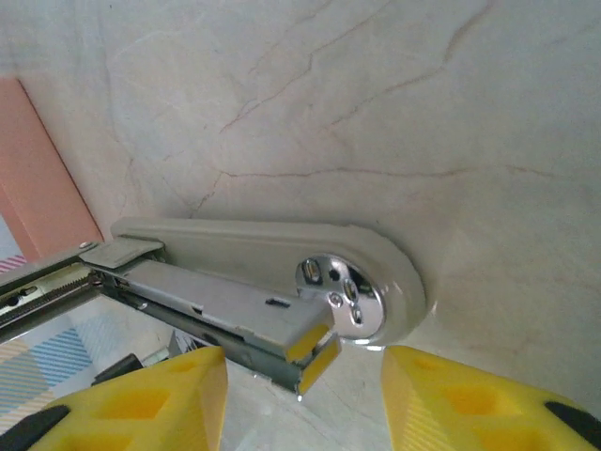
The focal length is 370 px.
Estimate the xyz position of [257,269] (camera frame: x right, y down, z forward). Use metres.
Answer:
(-0.012, 0.014, 0.119)

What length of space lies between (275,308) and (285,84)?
0.199ft

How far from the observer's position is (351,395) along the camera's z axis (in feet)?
0.439

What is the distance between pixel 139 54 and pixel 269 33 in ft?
0.258

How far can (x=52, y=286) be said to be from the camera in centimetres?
16.1

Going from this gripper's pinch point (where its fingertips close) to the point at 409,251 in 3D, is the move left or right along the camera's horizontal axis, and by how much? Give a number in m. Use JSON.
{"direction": "right", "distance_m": 0.027}

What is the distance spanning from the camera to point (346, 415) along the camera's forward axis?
0.141 metres

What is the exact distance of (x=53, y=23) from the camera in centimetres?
20.0

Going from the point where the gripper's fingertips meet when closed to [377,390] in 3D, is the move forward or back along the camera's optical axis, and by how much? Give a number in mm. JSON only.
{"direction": "forward", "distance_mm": 30}

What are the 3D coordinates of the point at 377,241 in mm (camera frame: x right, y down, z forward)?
(20, 4, 92)

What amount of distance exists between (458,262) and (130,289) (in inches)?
4.70

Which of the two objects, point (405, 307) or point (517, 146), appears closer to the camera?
point (517, 146)

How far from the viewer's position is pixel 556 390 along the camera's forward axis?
79 mm

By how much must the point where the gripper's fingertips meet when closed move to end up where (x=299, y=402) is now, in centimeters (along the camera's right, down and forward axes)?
(0.0, 4.4, 7.2)

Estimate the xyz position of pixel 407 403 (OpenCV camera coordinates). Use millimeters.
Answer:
(21, 33, 69)

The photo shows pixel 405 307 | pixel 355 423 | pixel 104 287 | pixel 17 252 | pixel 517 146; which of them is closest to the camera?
pixel 517 146

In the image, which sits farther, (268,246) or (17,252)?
(17,252)

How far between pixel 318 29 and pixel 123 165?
15.7 centimetres

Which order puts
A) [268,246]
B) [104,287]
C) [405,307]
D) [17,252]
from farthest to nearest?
[17,252] > [104,287] > [268,246] > [405,307]

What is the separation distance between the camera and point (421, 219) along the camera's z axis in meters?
0.087

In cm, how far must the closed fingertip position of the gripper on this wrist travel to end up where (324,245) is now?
3.1

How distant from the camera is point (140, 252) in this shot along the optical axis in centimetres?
15.1

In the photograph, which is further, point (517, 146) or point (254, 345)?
point (254, 345)

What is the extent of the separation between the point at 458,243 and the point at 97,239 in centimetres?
28.4

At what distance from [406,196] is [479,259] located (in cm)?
2.1

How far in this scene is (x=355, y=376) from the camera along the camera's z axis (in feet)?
0.419

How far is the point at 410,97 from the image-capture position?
7.8cm
